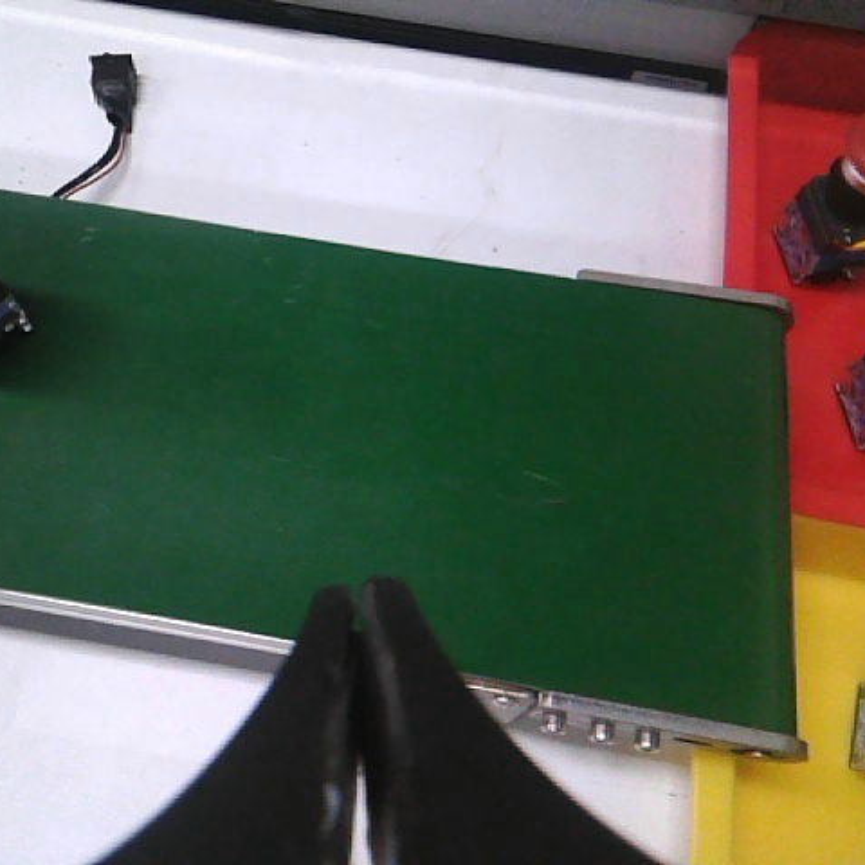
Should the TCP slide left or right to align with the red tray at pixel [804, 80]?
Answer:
With respect to the fingers, the red tray at pixel [804, 80] is located on the right.
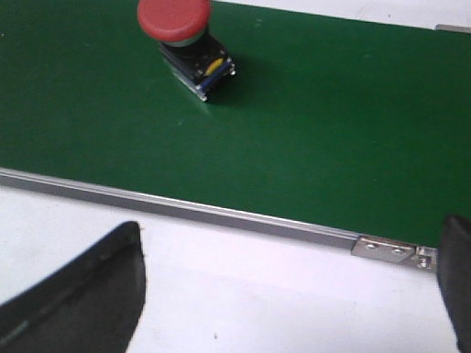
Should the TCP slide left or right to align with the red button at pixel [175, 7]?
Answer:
With respect to the fingers, the red button at pixel [175, 7] is located on the left.
